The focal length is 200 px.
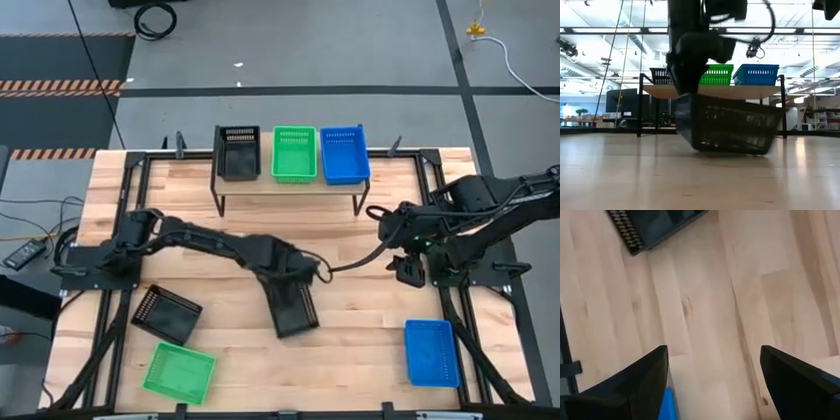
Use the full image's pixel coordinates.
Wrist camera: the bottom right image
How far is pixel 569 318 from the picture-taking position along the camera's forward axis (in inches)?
15.49

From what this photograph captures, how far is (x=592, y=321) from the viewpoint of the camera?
1.266ft

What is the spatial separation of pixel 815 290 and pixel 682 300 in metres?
0.218

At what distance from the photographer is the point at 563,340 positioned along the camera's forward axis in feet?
1.300

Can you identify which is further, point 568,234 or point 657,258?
point 568,234

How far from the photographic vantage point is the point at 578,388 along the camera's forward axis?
0.394 m

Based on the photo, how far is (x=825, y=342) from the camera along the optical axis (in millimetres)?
324

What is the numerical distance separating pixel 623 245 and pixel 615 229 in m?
0.033

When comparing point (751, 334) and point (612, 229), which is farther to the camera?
point (612, 229)

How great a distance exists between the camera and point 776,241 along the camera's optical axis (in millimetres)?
333

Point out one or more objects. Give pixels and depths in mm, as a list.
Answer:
- held black basket [656, 222]: 362 mm
- blue basket [667, 411]: 339 mm

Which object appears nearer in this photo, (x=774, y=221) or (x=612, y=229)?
(x=774, y=221)

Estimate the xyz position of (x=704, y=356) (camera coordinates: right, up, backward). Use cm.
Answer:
(0.8, -7.2, -35.4)

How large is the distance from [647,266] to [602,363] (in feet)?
0.662

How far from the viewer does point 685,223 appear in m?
0.351

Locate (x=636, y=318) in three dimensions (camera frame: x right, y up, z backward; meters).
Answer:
(-0.116, -0.006, -0.372)

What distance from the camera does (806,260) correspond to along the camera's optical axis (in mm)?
327

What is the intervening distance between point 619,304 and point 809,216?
35.5cm
